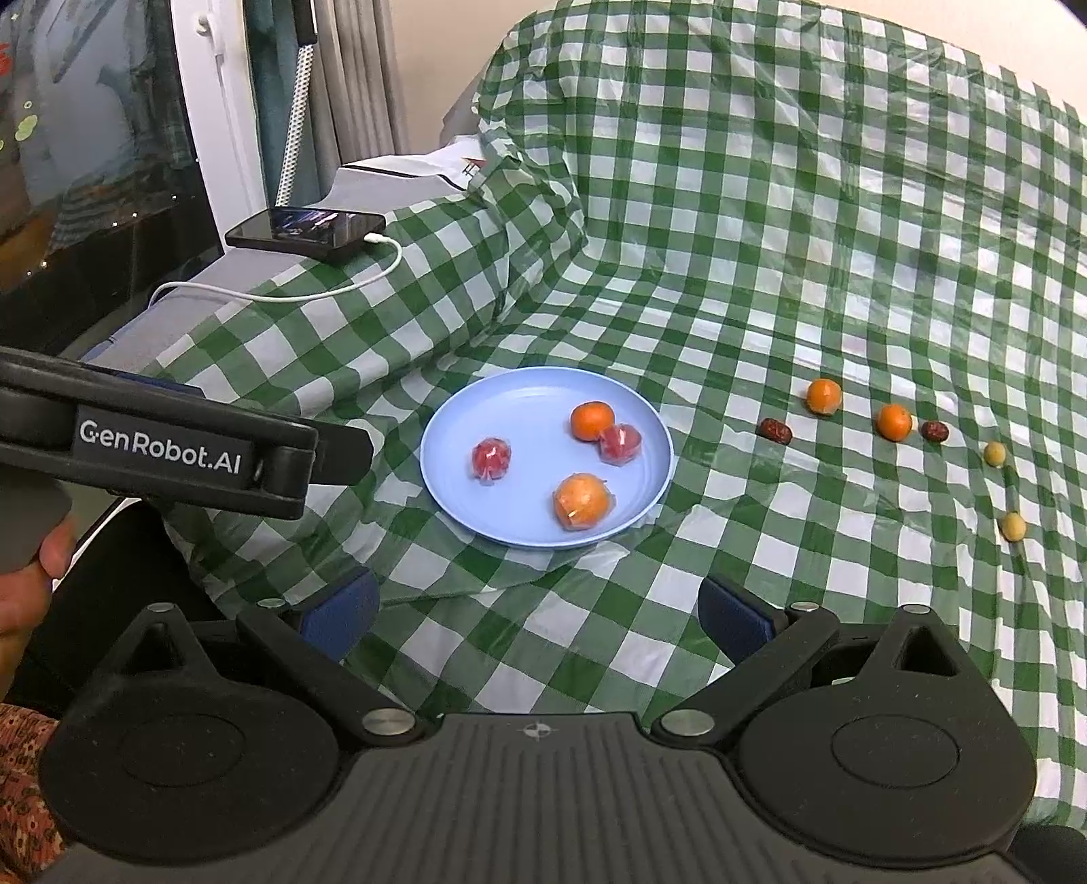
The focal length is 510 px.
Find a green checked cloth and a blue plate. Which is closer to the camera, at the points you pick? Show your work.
Green checked cloth: pixel (715, 207), depth ≈ 57.3 cm
Blue plate: pixel (522, 406), depth ≈ 45.5 cm
Comparison: 45.5 < 57.3
Answer: blue plate
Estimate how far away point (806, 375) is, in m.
0.491
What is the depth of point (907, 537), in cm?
33.6
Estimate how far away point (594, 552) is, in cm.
34.9
